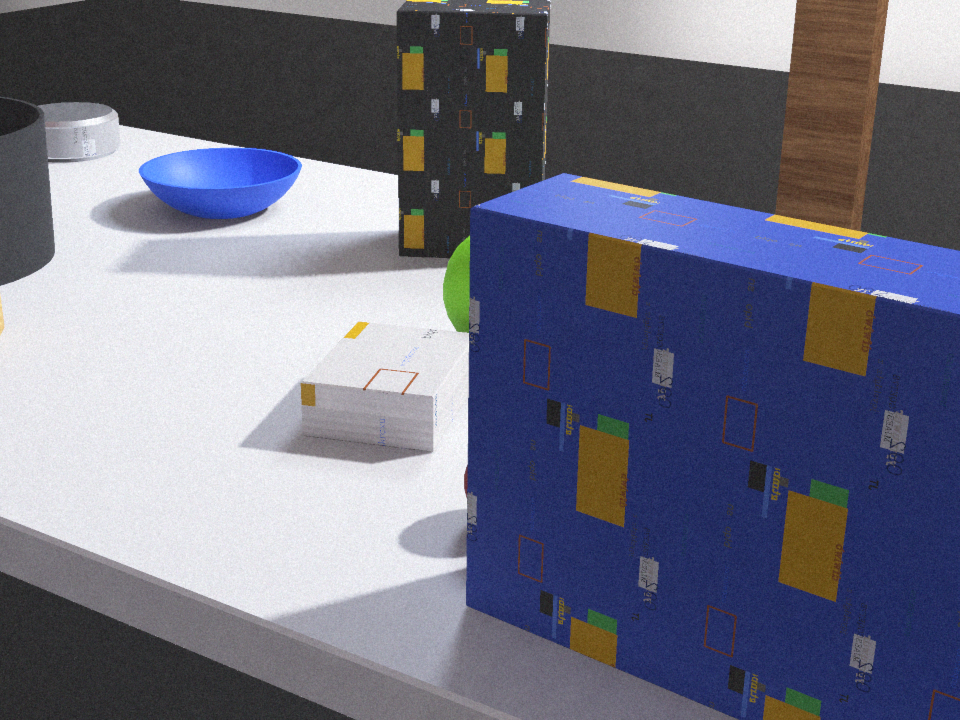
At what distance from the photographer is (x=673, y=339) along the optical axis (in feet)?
1.49

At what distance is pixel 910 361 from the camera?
15.98 inches

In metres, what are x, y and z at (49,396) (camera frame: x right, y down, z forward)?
(-0.228, 0.019, 0.732)

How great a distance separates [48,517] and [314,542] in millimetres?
121

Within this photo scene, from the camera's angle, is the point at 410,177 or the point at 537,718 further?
the point at 410,177

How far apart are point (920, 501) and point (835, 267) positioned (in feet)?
0.25

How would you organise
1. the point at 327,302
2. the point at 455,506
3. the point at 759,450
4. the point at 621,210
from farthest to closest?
the point at 327,302
the point at 455,506
the point at 621,210
the point at 759,450

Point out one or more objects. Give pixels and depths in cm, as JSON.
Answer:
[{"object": "bowl", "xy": [221, 175], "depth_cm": 109.2}, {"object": "box", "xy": [388, 387], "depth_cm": 67.4}]

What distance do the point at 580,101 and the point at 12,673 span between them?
335.7 centimetres

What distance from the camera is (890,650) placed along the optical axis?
440 mm

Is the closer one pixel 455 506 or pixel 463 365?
pixel 455 506

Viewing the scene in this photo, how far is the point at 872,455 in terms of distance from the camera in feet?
1.39

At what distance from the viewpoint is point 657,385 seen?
0.46m

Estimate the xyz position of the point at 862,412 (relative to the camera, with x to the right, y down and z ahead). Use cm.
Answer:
(11.6, 1.6, 42.0)

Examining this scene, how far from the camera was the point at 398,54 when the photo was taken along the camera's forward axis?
35.48 inches

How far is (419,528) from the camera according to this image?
60.8 cm

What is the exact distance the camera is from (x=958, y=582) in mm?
419

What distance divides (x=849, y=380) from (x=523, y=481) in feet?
0.45
